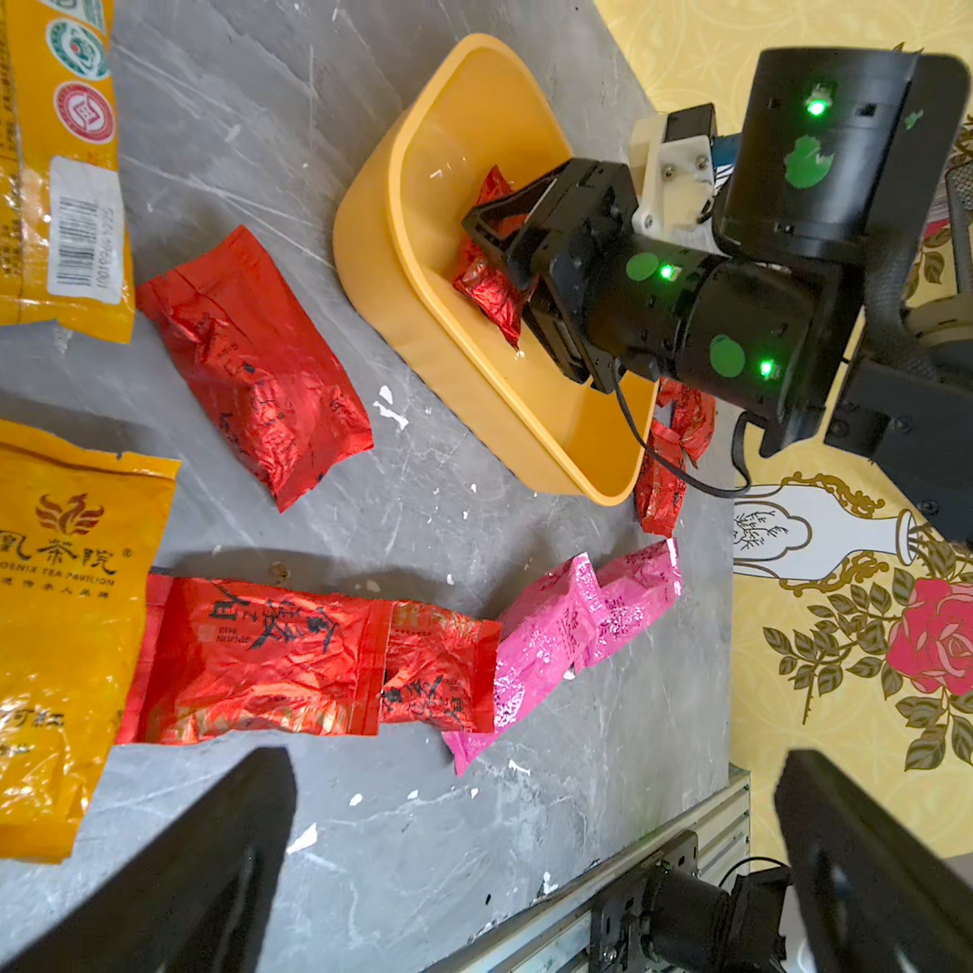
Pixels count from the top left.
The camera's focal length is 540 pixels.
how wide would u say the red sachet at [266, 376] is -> approx. 5.2 centimetres
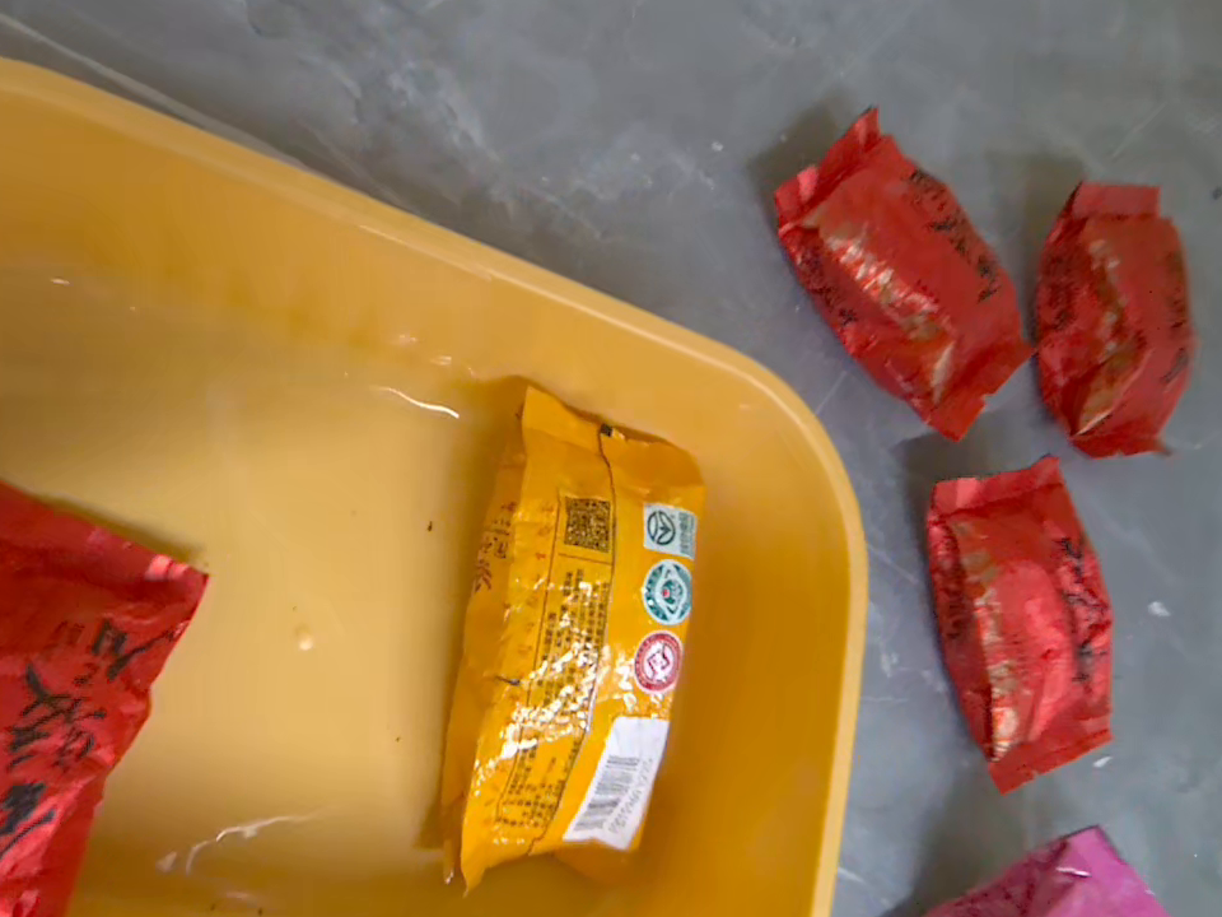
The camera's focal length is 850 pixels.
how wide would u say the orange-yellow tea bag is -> approx. 5.5 centimetres
